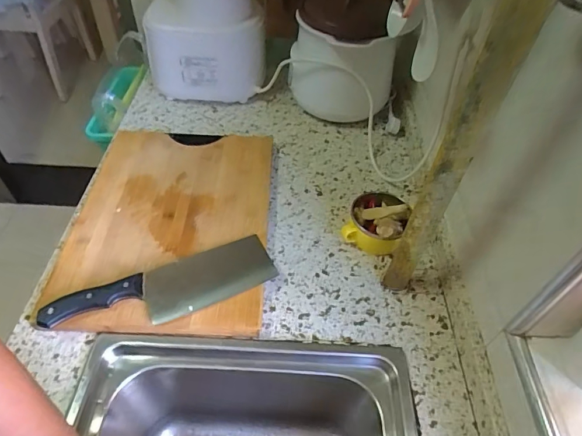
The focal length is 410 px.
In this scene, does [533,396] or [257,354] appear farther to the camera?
[257,354]

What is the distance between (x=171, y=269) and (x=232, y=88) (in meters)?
0.393

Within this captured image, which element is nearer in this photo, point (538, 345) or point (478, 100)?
point (478, 100)

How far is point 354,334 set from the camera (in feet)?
1.785

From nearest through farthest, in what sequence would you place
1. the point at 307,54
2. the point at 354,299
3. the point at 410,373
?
the point at 410,373
the point at 354,299
the point at 307,54

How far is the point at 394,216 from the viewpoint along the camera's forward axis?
0.640 m

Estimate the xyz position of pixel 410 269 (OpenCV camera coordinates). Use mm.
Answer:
(157, 68, 537)

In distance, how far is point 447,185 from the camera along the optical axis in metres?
0.414

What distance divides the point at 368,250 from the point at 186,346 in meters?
0.303

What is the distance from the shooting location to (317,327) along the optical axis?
55.0cm

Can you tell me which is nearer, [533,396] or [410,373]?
[533,396]

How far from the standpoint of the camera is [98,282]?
539 millimetres

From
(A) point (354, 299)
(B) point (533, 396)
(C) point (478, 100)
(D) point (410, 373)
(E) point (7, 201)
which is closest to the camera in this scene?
(C) point (478, 100)

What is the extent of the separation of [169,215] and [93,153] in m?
1.487

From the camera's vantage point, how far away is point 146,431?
0.583m

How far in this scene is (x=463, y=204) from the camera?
55.6cm

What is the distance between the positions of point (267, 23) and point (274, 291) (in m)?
0.761

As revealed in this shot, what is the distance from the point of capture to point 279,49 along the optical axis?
3.270ft

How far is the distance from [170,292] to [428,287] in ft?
1.515

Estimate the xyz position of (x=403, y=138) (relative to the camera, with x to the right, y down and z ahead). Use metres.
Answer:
(0.229, -0.162, 0.827)

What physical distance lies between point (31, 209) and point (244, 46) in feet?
4.268

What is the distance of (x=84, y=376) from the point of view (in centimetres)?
48.9

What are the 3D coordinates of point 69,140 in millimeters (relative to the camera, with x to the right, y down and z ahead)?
(-1073, -374, 1966)
